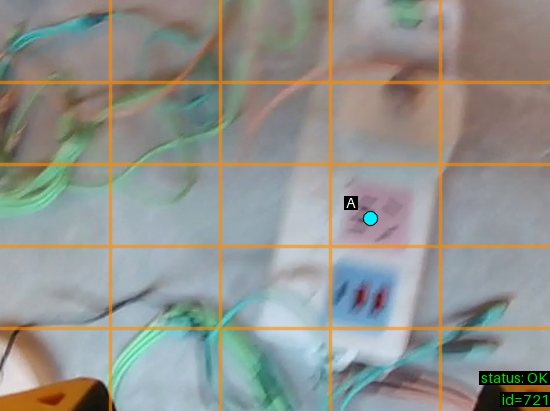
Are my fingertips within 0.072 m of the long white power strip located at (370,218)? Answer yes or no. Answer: no
